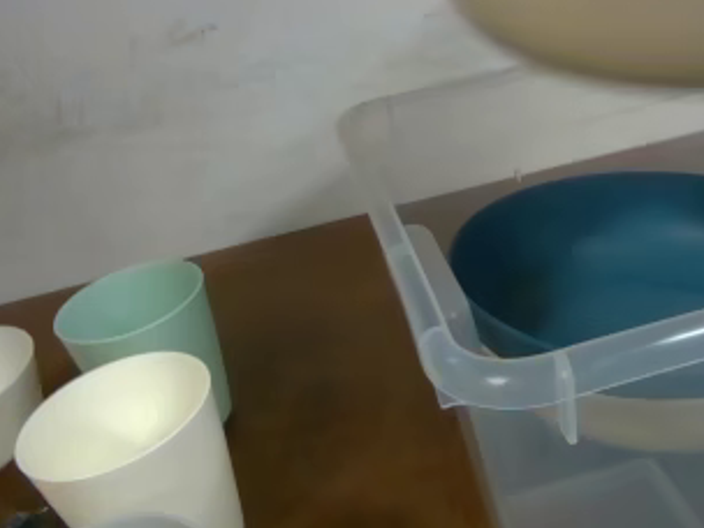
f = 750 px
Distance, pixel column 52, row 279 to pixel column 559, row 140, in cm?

About 41.2 centimetres apart.

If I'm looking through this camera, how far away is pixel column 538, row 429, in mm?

It's about 196 millimetres away.

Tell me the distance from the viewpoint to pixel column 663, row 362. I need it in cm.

About 18.0 centimetres.

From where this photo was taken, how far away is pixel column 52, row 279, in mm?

Estimated at 619 millimetres.

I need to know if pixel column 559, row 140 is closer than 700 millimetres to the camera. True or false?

true

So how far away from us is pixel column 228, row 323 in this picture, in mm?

518 millimetres.

